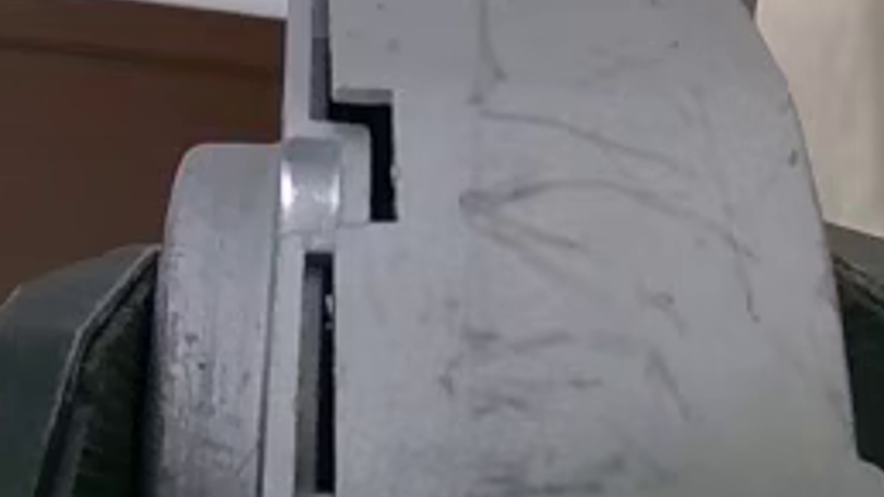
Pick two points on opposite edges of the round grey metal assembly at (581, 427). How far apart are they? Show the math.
Actual span ~ 3.9 cm
Edge pixels: (156, 406), (850, 441)
Span in pixels = sqrt((850 - 156)**2 + (441 - 406)**2) = 695 px
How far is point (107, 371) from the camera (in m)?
0.076
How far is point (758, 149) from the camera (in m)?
0.077
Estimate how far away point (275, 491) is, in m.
0.073
